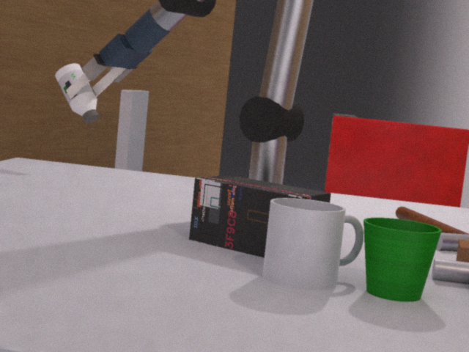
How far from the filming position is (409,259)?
33.44 inches

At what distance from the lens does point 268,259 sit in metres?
0.895

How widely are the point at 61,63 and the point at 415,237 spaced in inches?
164.07

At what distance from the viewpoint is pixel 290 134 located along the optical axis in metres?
1.266

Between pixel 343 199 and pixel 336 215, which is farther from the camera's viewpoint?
pixel 343 199

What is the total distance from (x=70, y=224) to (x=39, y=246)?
15.4 cm

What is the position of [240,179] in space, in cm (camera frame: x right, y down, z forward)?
(0.9, 0.5, 110.4)

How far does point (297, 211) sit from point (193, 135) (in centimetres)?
526.1

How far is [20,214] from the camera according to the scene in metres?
1.139

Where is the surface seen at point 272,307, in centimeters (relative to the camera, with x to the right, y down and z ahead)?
(3.9, 13.2, 78.8)

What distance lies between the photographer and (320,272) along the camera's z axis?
34.44 inches

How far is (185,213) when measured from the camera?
4.245 feet

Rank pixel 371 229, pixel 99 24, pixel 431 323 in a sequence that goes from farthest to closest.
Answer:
1. pixel 99 24
2. pixel 371 229
3. pixel 431 323

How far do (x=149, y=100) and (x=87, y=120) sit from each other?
4046mm

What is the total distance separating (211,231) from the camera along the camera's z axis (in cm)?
105.8

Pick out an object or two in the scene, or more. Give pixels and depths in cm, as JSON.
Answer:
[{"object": "bottle", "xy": [83, 96], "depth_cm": 153.2}]

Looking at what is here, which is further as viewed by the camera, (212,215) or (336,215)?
(212,215)

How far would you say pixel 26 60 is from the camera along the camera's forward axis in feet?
14.791
